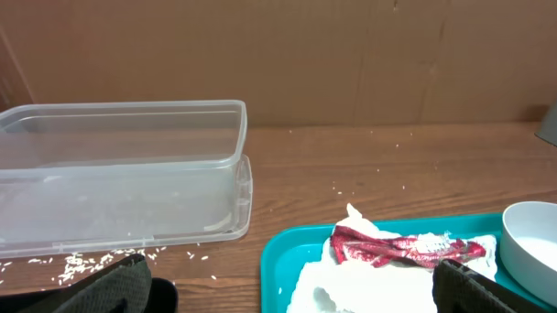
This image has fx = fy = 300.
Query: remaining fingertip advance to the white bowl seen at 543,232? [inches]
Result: 7.5 inches
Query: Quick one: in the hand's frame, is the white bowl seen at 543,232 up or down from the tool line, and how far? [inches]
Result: 5.5 inches down
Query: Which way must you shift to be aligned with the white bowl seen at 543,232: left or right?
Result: right
